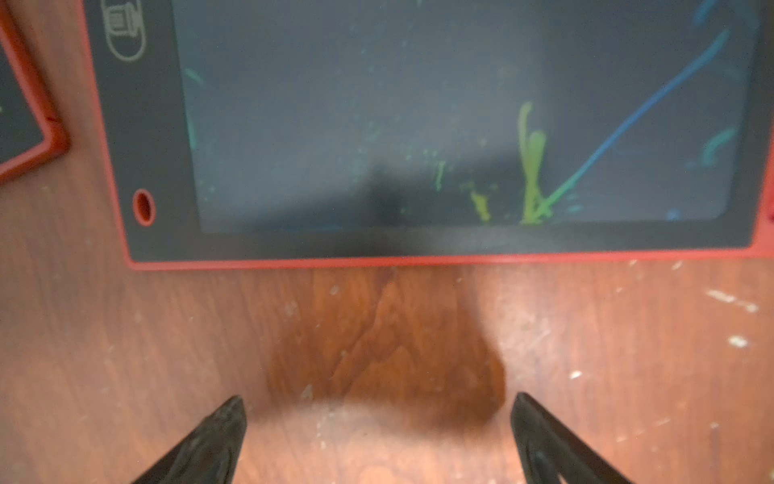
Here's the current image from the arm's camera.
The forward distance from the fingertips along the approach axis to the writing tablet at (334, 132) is 3.2 centimeters.
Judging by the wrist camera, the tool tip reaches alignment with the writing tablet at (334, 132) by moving up.
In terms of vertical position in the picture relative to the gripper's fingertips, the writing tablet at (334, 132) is further up.
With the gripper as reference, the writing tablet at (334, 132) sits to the left.
